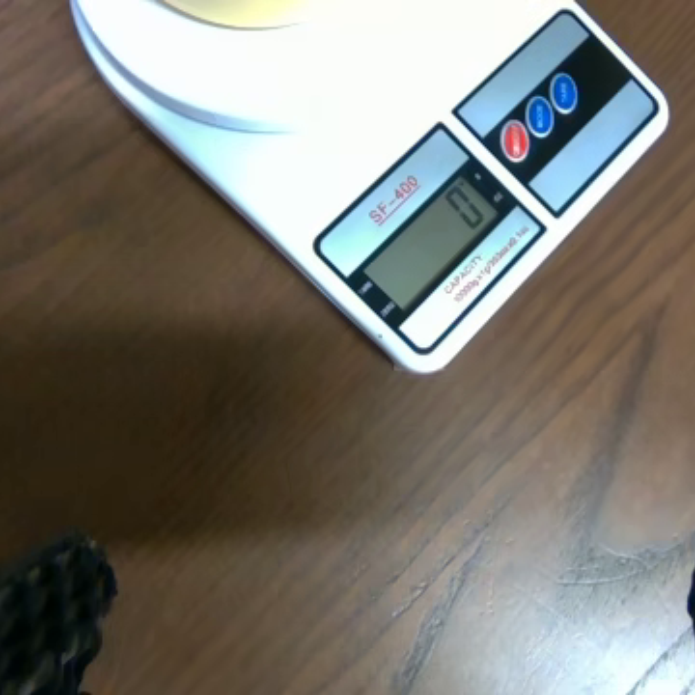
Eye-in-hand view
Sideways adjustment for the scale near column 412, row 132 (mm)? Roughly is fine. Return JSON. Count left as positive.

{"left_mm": -3}

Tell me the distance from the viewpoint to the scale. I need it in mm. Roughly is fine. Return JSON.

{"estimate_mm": 227}

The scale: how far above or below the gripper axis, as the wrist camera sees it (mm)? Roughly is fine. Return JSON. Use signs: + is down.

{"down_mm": -43}

